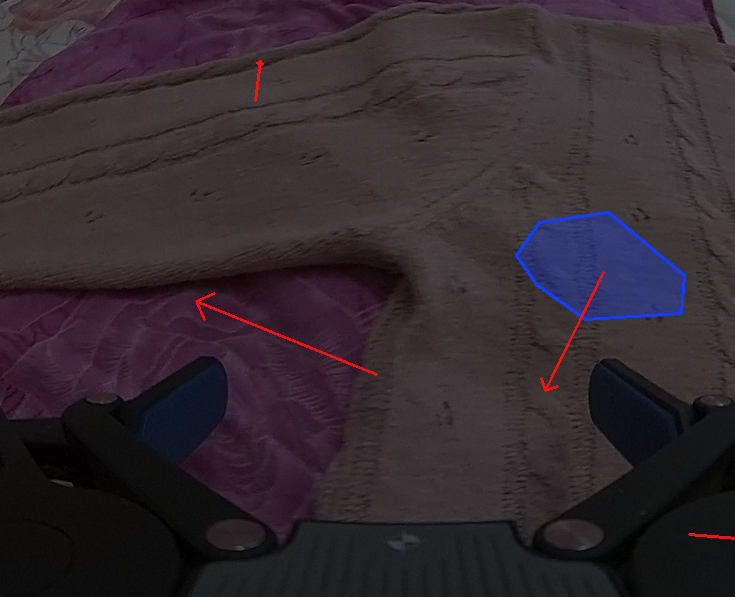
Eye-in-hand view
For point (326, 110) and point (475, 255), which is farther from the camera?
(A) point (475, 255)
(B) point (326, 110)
B
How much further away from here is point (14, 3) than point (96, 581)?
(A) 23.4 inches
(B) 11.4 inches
B
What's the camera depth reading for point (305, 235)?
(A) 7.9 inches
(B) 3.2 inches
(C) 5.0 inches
A
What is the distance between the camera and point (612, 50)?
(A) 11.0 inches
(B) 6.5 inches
A
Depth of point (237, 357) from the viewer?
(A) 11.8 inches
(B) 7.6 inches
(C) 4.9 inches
B
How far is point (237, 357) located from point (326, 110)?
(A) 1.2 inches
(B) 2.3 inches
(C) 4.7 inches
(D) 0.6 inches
C
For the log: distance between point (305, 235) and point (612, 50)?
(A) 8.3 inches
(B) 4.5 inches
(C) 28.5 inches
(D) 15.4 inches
A
